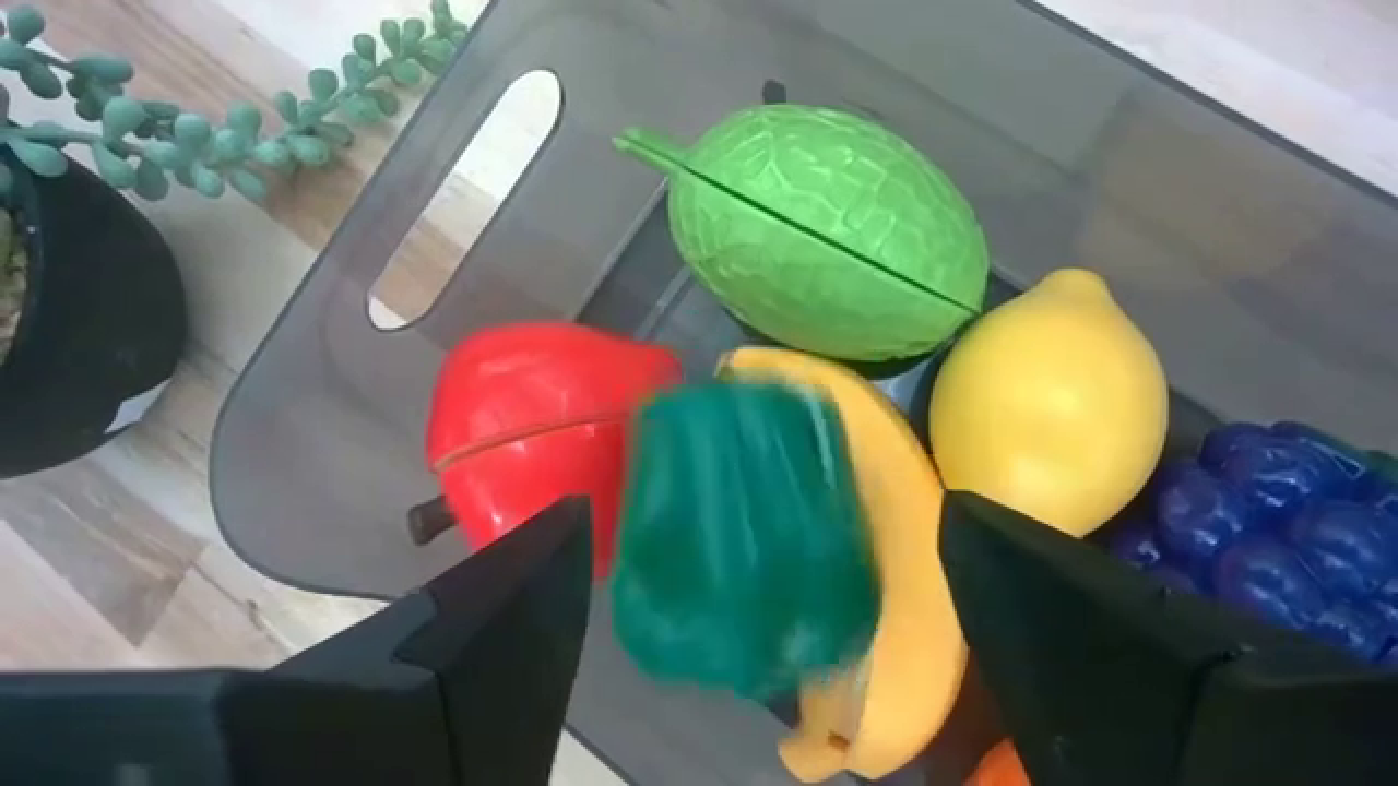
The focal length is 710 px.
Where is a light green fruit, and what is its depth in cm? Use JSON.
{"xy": [822, 221], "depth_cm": 13.4}
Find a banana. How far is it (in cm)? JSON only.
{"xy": [877, 710], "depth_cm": 13.9}
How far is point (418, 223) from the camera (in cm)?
20.5
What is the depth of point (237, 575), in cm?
20.9
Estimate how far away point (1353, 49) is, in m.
0.16
